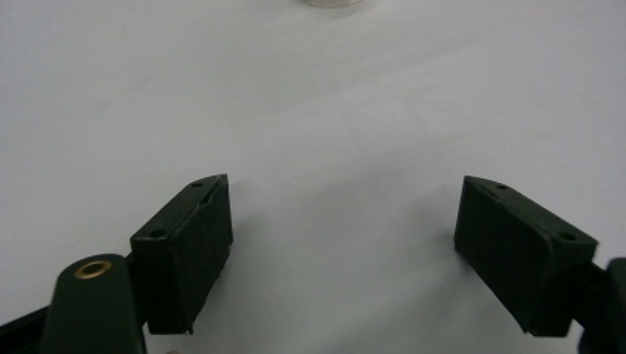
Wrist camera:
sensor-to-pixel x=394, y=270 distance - 10.4 centimeters
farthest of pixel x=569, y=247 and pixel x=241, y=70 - Pixel x=241, y=70
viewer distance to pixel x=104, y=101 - 14.0 centimeters
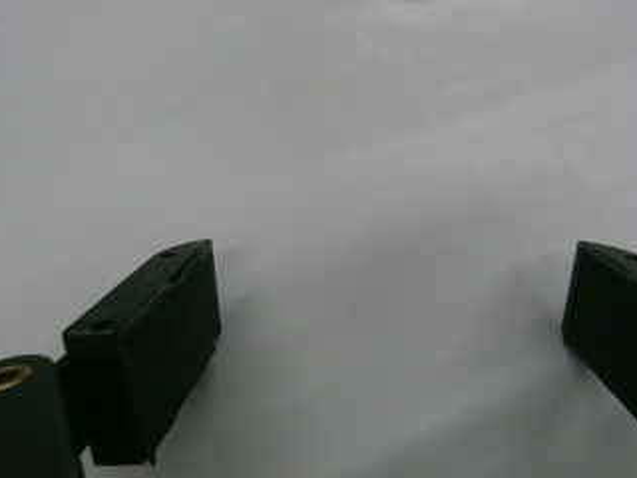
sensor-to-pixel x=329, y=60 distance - 15.2 centimeters
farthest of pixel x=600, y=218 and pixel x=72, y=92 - Pixel x=72, y=92
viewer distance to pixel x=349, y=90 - 14.5 centimeters
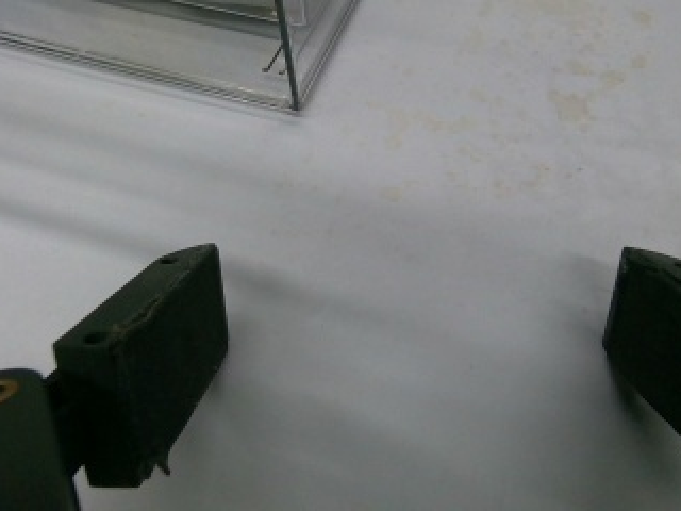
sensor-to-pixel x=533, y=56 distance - 13.7 centimeters
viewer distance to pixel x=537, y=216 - 11.2 centimeters
